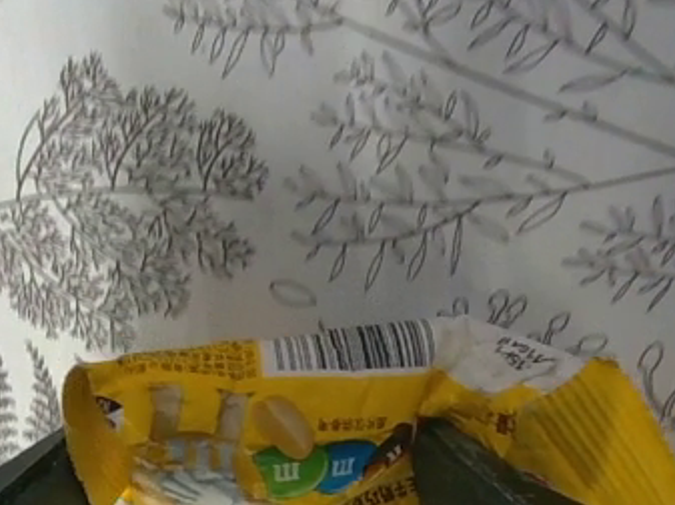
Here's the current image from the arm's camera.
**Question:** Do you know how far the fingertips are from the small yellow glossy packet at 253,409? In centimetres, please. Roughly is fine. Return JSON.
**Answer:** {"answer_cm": 2}

